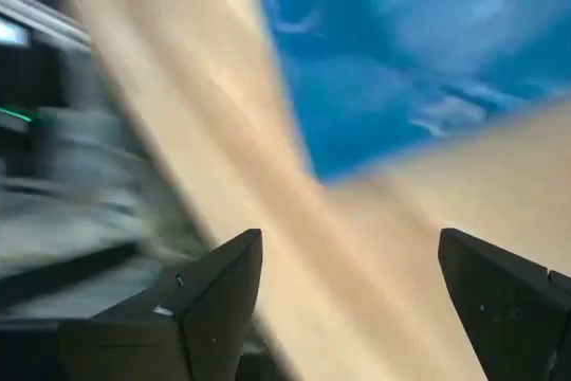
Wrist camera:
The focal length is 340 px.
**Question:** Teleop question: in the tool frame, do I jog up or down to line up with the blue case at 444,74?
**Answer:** up

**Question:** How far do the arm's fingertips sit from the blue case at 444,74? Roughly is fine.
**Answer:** approximately 7 centimetres

